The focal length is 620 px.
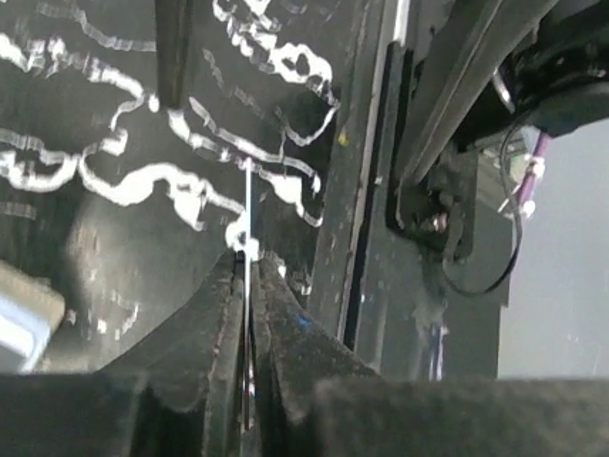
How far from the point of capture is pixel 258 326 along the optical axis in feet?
0.320

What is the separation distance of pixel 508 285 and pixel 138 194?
26.9 centimetres

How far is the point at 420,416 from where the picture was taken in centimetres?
3.3

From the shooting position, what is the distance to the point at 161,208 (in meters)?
0.279

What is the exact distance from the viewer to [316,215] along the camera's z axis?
13.25 inches

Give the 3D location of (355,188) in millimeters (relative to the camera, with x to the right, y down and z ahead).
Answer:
(29, -24, 366)

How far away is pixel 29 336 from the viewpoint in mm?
217

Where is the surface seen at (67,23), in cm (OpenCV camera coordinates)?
(-10.7, -9.3, 26.6)

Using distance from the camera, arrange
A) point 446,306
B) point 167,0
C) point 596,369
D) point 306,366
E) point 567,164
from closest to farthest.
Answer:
point 306,366 < point 167,0 < point 446,306 < point 596,369 < point 567,164

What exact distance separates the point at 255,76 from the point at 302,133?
41 mm

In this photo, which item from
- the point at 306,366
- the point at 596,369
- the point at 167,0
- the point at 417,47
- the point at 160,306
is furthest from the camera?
the point at 596,369

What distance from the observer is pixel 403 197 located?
376mm

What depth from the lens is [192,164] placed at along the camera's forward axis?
29.4cm

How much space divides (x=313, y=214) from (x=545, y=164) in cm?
24.6

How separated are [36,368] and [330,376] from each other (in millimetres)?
190

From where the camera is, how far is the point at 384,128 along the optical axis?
38.9cm

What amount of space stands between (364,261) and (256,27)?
5.72 inches

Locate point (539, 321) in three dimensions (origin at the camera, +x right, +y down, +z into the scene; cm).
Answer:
(16.4, 6.4, 44.8)

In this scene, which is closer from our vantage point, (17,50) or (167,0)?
(167,0)

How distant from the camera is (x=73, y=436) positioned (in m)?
0.031

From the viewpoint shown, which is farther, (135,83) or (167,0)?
(135,83)

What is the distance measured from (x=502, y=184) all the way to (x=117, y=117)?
28.7 cm

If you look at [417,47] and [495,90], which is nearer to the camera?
[495,90]
